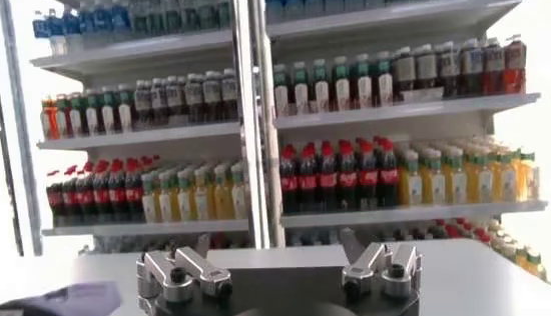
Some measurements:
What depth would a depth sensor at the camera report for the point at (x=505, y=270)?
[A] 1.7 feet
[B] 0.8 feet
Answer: A
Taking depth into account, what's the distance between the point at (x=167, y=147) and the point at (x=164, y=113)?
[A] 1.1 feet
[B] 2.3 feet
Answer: A
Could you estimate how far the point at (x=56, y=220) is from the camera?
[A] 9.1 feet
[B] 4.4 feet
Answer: B
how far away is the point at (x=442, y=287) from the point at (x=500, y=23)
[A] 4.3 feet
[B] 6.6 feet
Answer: A
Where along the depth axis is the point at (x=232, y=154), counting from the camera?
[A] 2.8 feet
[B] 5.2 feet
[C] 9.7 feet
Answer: B
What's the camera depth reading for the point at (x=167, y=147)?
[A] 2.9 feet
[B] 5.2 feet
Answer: B
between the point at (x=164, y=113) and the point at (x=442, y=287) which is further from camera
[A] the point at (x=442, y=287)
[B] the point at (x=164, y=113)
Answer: B
